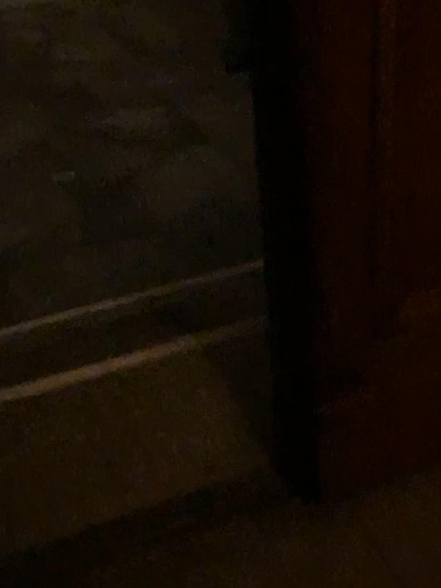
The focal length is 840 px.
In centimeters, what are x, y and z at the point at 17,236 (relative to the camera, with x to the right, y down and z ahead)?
(-107, -31, 451)

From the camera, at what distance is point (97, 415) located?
2158 mm

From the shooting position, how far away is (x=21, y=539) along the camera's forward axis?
6.09ft

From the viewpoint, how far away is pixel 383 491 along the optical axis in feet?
6.26

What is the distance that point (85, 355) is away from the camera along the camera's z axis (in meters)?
2.47

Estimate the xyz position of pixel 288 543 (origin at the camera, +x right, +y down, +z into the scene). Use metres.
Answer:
(0.14, 0.52, 1.82)

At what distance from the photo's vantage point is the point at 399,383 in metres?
1.85

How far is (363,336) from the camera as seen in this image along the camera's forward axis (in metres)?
1.74

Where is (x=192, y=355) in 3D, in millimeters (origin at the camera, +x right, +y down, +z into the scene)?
(-75, 167, 2315)

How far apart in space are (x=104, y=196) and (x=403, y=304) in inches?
131

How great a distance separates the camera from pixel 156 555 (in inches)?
71.5

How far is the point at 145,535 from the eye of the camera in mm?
1852

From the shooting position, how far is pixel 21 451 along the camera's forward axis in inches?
81.7

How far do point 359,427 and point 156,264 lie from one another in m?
2.36
